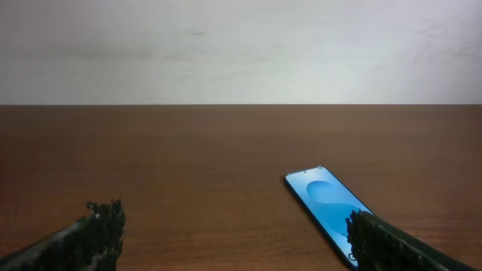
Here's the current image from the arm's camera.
Tell the distance of the fingers tips to the phone located at 328,200. A rough figure will do.
11 inches
